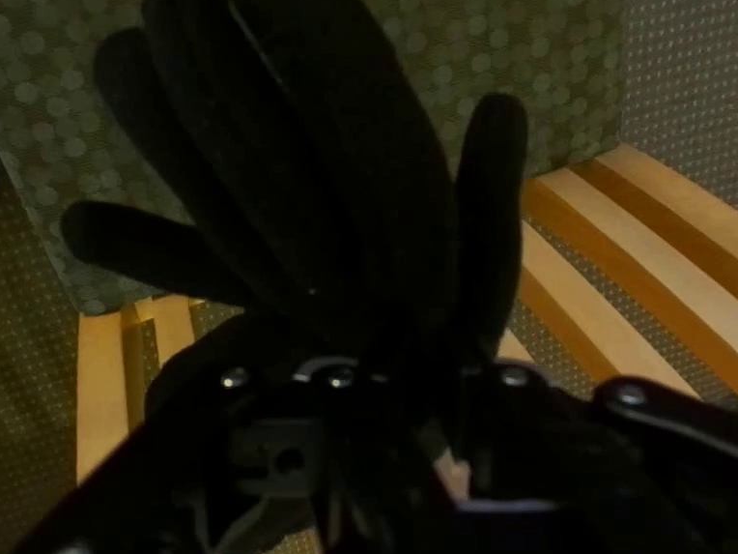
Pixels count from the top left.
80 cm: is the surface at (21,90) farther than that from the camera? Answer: No
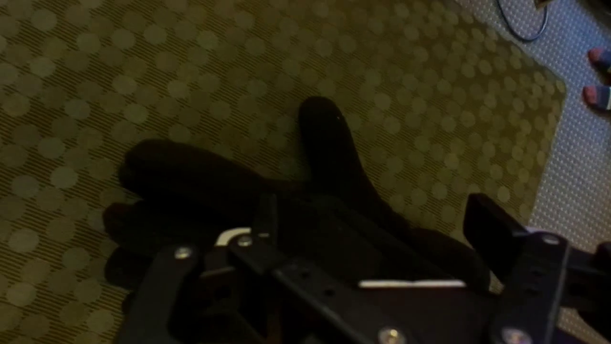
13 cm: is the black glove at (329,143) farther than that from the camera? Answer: Yes
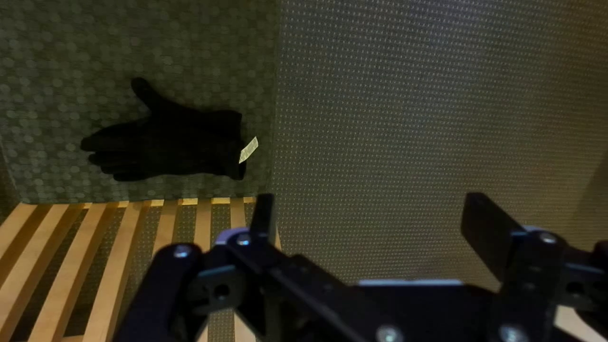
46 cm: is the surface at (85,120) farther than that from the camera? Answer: Yes
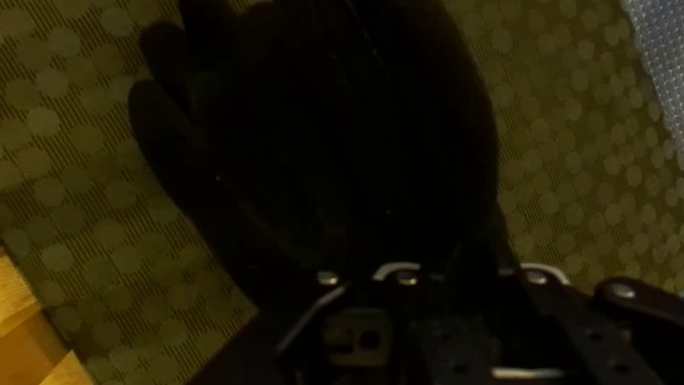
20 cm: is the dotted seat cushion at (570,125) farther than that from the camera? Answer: Yes
